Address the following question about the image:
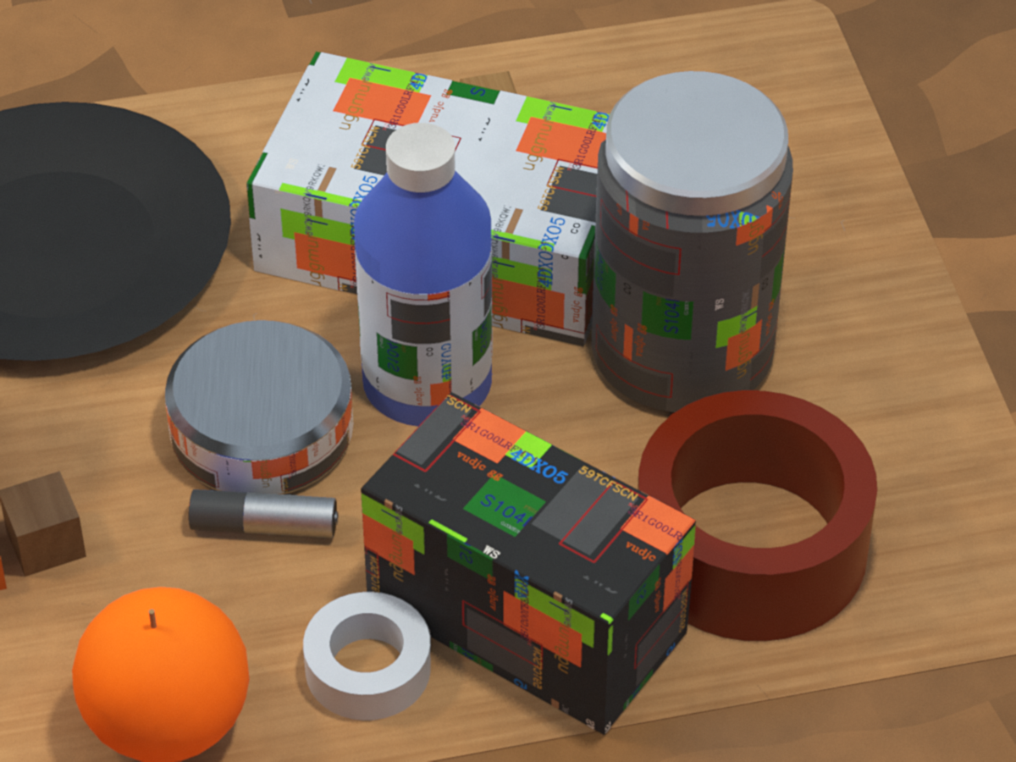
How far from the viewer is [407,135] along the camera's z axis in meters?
1.27

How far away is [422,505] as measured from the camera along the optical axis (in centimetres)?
122.8

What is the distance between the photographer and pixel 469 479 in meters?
1.24

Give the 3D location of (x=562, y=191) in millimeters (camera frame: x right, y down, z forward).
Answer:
(26, -89, 1379)

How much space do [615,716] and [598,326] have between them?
0.20 meters

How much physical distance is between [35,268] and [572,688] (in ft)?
1.21

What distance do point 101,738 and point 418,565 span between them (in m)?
0.15

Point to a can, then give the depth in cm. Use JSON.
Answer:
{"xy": [259, 407], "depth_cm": 132.4}

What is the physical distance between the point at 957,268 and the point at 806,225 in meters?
0.08

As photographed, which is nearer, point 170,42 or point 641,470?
point 641,470

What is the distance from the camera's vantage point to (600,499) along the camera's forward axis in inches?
48.44

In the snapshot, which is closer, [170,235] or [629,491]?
[629,491]

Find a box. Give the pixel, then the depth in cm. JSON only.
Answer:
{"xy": [529, 560], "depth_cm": 120.9}

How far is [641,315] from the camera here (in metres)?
1.32

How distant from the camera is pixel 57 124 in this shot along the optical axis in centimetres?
147.9

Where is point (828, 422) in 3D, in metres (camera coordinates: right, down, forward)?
(0.143, 0.018, 1.302)

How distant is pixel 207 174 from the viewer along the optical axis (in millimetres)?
1452

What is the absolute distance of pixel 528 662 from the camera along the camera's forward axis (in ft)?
4.09
